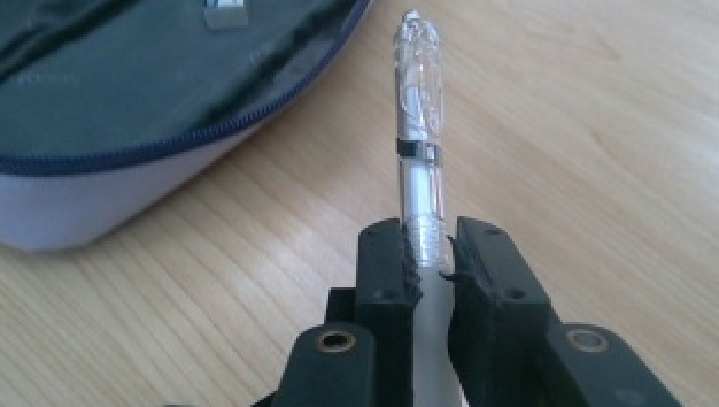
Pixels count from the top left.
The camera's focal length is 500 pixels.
| point [152, 51] depth value | 22.5 cm. |
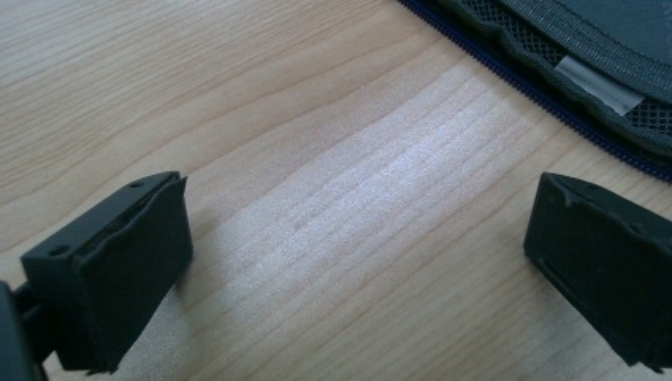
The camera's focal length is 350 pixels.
| point [449, 197] depth value | 10.4 cm. |
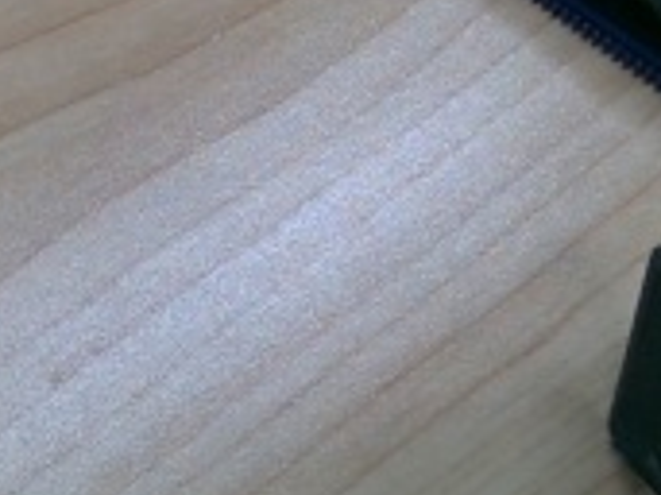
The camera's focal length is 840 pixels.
| point [473, 102] depth value | 12.4 cm. |
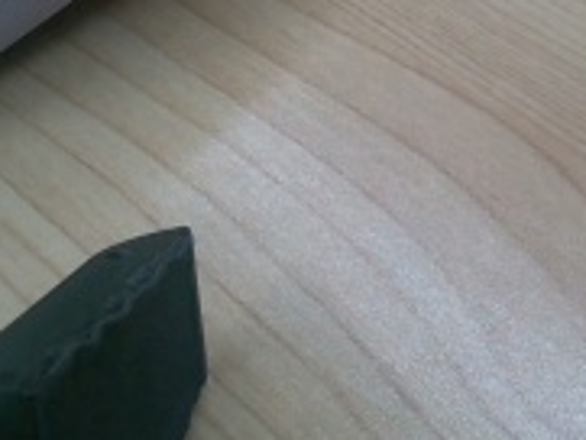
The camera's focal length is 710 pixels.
| point [548, 50] depth value | 12.1 cm. |
